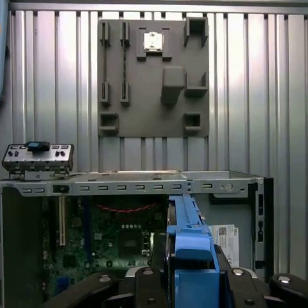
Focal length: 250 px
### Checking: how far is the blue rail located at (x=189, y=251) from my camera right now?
approximately 12.1 cm

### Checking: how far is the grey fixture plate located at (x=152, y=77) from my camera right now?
approximately 46.7 cm

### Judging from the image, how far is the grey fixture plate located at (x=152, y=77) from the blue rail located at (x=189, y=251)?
approximately 39.8 cm

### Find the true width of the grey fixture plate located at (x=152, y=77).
approximately 20.1 cm

